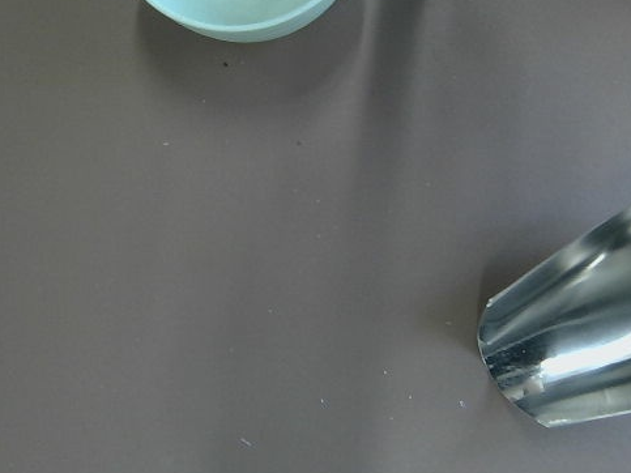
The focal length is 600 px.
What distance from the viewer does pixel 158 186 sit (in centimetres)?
35.7

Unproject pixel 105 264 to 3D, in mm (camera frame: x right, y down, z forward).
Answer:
(-121, 16, 357)

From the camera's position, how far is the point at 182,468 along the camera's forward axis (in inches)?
13.39

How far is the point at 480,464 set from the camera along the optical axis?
320 millimetres

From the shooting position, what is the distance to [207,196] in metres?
0.353

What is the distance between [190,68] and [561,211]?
0.230 m

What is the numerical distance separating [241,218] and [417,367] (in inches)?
5.09

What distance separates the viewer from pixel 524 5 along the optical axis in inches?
13.38

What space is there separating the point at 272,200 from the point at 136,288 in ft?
0.302

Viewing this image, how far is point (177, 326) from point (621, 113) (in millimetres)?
277

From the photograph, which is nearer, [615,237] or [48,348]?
[615,237]

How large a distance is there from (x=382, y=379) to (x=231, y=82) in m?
0.191

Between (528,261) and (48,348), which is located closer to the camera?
(528,261)

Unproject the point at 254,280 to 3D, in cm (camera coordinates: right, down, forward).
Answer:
(-3.4, 2.5, 34.5)

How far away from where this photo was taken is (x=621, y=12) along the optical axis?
33.2 cm

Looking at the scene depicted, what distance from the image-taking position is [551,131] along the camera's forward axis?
13.04 inches

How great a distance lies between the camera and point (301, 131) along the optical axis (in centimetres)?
34.9

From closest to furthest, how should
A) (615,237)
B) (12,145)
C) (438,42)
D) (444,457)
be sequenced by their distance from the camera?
1. (615,237)
2. (444,457)
3. (438,42)
4. (12,145)

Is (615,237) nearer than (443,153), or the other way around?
(615,237)

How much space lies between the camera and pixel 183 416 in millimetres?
343

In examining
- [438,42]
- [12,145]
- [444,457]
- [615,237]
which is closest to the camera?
[615,237]

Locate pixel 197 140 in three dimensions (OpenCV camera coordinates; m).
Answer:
(-0.068, -0.056, 0.357)

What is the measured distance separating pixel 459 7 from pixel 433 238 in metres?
0.137
